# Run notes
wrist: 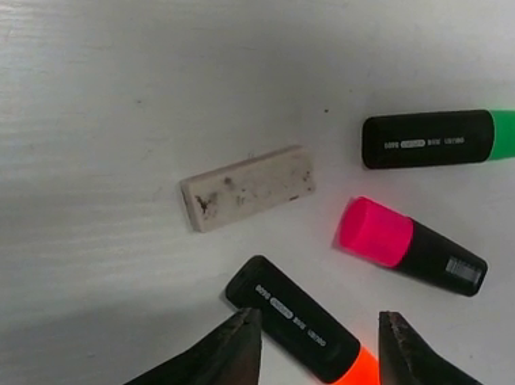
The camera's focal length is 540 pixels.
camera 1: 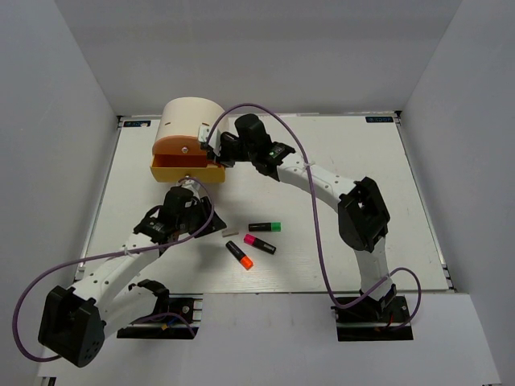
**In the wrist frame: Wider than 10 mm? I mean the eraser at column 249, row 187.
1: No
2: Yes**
2

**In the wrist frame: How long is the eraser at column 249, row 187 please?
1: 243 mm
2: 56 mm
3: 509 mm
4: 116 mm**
2

